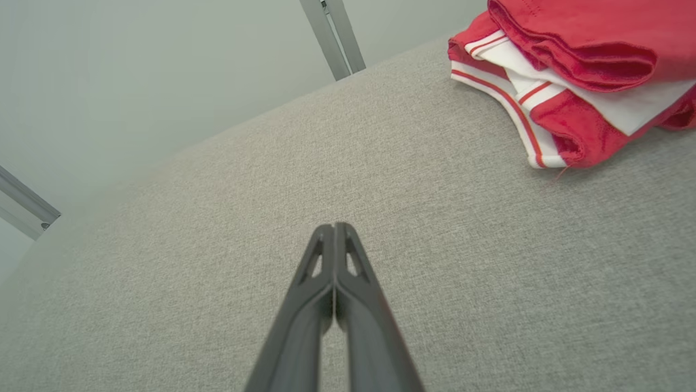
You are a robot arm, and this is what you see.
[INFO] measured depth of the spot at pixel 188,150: 50.3 centimetres
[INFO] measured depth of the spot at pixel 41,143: 82.5 centimetres
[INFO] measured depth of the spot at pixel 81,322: 29.3 centimetres
